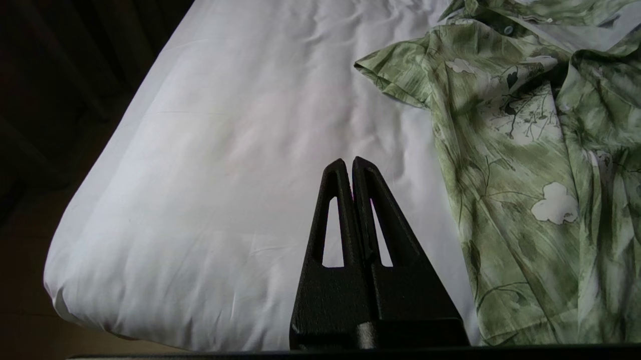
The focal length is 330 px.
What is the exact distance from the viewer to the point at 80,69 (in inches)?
40.58

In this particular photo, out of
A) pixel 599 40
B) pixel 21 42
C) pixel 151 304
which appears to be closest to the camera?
pixel 151 304

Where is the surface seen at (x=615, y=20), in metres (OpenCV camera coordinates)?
(0.474, -0.261, 0.513)

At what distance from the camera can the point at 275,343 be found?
243mm

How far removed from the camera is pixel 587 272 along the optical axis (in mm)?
278

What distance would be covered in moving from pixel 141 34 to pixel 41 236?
2.346 feet

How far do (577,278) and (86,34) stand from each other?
1.344 meters

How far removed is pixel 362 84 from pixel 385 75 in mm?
32

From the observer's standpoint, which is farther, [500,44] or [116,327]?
[500,44]

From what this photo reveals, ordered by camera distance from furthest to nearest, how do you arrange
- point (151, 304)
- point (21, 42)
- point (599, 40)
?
point (21, 42), point (599, 40), point (151, 304)

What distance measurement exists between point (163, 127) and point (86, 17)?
100.1 cm

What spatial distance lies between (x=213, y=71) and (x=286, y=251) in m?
0.258

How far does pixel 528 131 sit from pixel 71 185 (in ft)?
3.814

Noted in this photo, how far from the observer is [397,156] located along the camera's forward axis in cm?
36.1

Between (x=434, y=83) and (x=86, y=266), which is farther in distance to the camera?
(x=434, y=83)

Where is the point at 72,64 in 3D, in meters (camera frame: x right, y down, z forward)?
(-0.705, -0.350, 0.944)

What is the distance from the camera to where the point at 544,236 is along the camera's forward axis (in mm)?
301

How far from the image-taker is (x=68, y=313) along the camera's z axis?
0.882 ft

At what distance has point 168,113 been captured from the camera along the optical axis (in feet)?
1.158

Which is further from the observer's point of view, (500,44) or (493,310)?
(500,44)

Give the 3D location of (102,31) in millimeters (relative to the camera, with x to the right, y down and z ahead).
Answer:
(-715, -516, 1091)

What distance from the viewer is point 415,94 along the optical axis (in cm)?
42.1

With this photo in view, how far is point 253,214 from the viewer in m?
0.294
